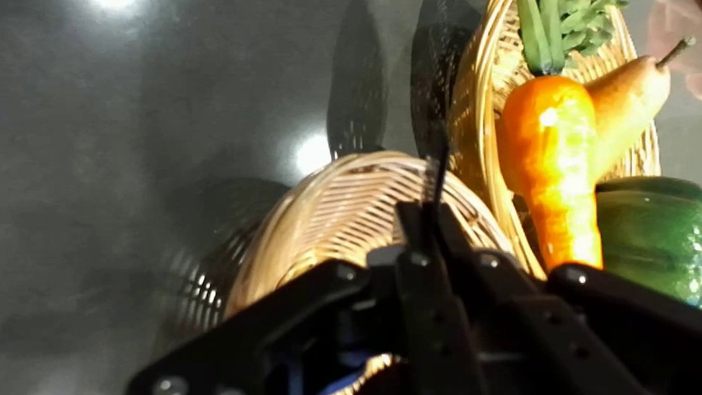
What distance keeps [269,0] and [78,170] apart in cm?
11.9

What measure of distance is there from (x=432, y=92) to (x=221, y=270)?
0.537 feet

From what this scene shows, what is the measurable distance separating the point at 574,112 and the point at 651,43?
31.2 centimetres

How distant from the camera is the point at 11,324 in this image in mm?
184

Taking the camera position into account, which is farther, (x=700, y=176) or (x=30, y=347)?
(x=700, y=176)

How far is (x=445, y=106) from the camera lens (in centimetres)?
31.6

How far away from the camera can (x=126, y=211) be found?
208mm

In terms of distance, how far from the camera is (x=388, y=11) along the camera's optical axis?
296 mm

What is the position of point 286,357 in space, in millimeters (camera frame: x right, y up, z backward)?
(-12, -30, -99)

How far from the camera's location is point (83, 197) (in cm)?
19.9

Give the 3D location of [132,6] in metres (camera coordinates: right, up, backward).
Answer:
(-0.090, 0.078, -0.212)

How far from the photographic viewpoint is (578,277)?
12.2 cm

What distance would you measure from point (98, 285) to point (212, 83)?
9.6 cm

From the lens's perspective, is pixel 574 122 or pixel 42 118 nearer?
pixel 42 118

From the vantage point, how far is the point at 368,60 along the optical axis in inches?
11.24

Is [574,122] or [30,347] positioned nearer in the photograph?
[30,347]

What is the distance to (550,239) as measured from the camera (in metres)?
0.246

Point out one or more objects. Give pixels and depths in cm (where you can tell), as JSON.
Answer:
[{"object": "thin dark strip", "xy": [439, 171]}, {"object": "pear", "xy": [630, 105], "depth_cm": 25.0}, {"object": "green pepper", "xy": [655, 235], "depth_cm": 27.6}, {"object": "orange carrot", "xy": [551, 148], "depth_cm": 24.3}]
